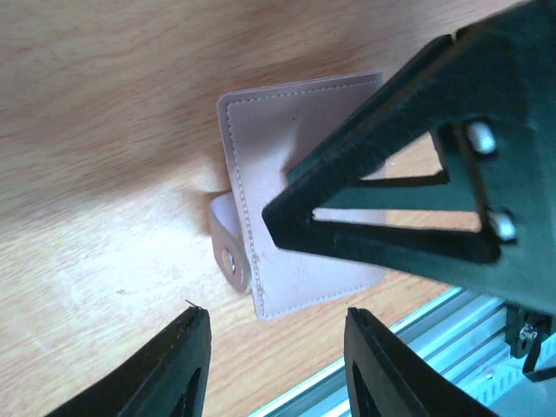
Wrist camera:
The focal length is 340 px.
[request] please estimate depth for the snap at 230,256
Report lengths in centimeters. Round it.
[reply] 12 centimeters.
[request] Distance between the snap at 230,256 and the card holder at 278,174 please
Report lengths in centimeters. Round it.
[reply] 4 centimeters.
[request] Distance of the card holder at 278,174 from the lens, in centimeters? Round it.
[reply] 14 centimeters.
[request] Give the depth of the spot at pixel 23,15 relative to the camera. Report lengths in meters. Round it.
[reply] 0.10 meters.
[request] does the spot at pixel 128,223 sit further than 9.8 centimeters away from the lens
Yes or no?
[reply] Yes.
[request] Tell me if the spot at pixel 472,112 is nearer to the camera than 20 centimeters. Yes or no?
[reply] Yes.
